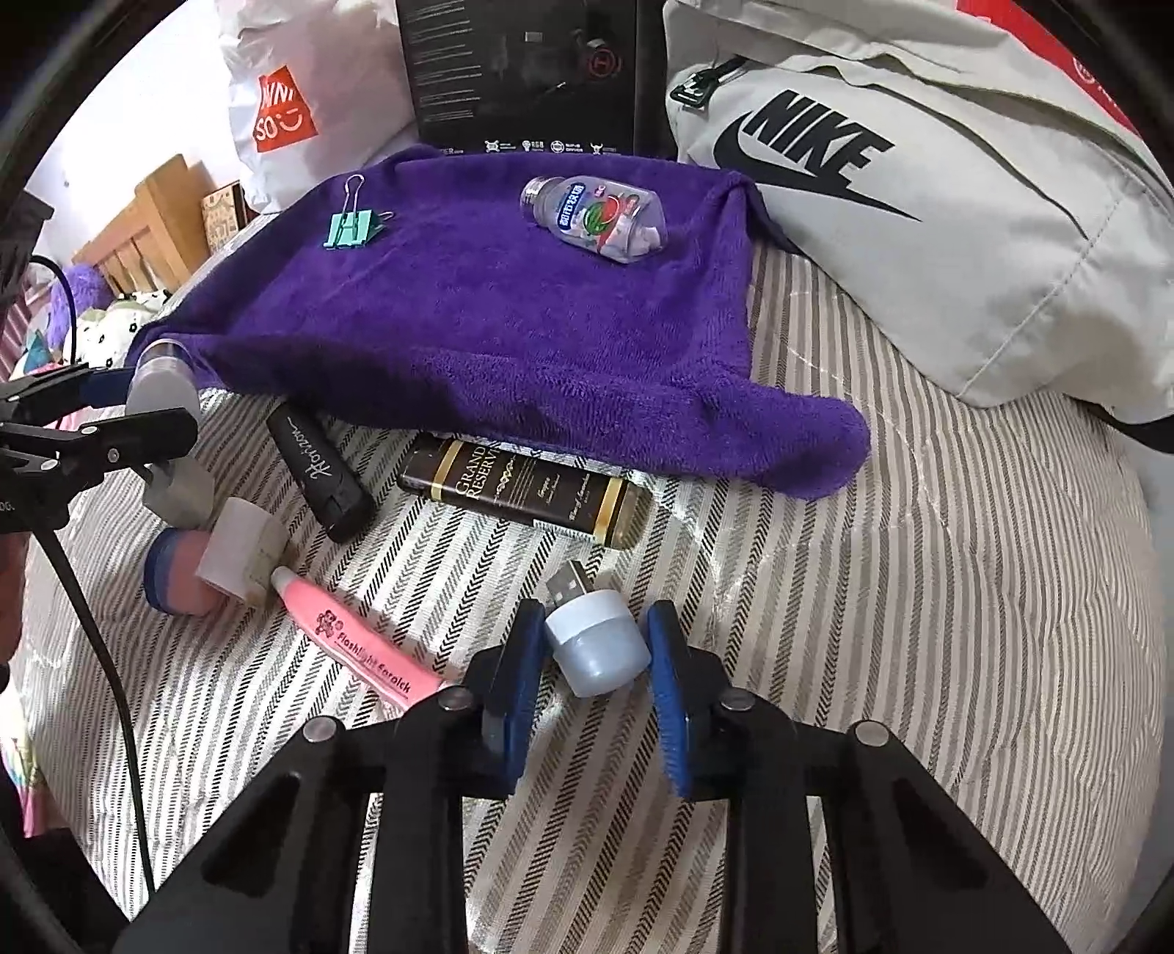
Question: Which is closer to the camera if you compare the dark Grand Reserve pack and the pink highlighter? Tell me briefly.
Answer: That would be the pink highlighter.

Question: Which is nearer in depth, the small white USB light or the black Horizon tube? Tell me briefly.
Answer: The nearer one is the small white USB light.

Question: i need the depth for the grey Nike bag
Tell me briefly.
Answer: Roughly 124 mm from the viewpoint.

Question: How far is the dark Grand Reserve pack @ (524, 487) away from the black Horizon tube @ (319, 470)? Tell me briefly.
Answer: It's about 79 mm.

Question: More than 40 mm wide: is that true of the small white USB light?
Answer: No

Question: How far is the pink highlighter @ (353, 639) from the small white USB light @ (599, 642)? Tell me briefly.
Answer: ~71 mm

